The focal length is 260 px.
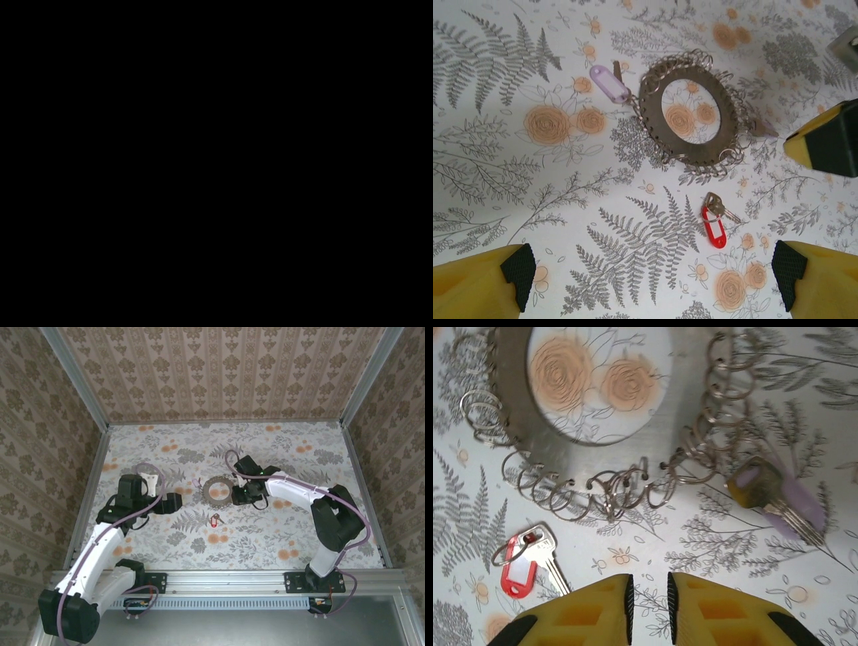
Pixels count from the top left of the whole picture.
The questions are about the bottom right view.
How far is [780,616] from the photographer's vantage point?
0.061 meters

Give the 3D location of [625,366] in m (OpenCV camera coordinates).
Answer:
(-0.012, -0.062, 0.135)

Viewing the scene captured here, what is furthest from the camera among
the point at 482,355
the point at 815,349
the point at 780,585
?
the point at 482,355

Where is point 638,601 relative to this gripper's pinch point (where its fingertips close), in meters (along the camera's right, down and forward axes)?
(-0.007, 0.034, 0.064)

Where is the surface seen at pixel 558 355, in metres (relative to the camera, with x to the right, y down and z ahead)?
(-0.050, -0.073, 0.144)

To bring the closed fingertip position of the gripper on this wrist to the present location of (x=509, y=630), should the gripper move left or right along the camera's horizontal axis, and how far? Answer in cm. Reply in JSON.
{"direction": "left", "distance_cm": 3.3}

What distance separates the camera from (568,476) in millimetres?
155

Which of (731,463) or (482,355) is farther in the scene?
(482,355)

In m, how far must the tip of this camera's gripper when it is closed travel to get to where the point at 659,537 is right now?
0.054

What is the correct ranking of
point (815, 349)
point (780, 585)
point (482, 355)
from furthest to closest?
point (482, 355)
point (780, 585)
point (815, 349)

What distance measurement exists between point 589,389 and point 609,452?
37 mm

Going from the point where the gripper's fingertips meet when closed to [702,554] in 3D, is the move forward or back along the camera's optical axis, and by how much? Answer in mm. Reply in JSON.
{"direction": "forward", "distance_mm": 48}

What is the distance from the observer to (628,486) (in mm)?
145

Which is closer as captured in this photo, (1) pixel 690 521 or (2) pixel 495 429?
(1) pixel 690 521

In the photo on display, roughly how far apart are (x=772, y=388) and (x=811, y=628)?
121mm

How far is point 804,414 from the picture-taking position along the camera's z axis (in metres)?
0.116

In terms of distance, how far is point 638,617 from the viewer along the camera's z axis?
15.9 centimetres

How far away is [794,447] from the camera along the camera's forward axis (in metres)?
0.120

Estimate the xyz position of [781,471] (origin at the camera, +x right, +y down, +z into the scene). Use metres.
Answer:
(0.064, -0.007, 0.123)

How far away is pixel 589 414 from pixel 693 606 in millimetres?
115

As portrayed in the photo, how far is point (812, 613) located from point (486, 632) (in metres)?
0.226

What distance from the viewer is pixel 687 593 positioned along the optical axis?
0.240 feet

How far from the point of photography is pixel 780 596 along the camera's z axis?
13.3 centimetres

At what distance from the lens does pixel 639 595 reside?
0.156m

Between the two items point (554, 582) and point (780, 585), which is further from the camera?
point (554, 582)

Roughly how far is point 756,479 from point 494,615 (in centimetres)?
20.9
